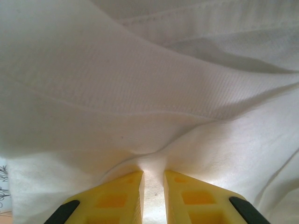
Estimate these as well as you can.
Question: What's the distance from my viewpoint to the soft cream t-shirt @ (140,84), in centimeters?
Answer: 6.5

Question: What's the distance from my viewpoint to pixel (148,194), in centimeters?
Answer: 10.2

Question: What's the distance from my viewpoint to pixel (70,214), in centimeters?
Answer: 5.5

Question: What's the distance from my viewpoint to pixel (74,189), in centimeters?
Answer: 9.2

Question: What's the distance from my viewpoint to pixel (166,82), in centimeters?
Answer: 6.6

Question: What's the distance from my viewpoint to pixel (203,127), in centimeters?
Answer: 8.2

